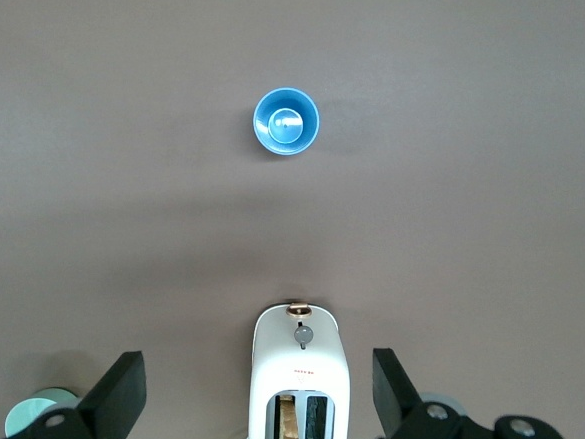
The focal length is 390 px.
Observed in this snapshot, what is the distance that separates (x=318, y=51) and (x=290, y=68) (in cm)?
4.7

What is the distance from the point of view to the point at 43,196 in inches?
23.69

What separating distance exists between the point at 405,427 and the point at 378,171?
1.725 feet

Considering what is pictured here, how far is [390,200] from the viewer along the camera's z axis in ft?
2.002

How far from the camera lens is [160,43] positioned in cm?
55.9

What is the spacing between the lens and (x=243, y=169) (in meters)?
0.598

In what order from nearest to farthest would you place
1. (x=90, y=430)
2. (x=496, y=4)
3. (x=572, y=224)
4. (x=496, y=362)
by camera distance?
(x=90, y=430) < (x=496, y=4) < (x=572, y=224) < (x=496, y=362)

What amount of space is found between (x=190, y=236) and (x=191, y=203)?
0.054 m

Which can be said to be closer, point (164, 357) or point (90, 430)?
point (90, 430)

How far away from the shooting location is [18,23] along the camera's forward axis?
55.1cm

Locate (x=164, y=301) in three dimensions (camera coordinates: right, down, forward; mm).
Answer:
(-213, 136, 639)

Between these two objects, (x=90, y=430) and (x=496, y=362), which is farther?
(x=496, y=362)

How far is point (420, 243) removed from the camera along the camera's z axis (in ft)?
2.049

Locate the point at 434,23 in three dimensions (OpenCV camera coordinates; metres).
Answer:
(0.206, -0.285, 0.559)

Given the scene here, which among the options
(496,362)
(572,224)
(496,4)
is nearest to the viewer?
(496,4)

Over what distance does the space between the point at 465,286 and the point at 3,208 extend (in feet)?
2.491

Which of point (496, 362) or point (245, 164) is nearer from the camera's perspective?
point (245, 164)

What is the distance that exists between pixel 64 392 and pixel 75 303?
168mm

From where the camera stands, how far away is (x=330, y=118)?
58.5cm

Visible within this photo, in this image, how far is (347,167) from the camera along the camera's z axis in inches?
23.59

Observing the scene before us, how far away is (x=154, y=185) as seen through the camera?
23.66 inches

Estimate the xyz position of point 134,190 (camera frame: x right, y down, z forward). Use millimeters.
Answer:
(-249, -46, 602)

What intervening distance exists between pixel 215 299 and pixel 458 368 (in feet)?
1.420
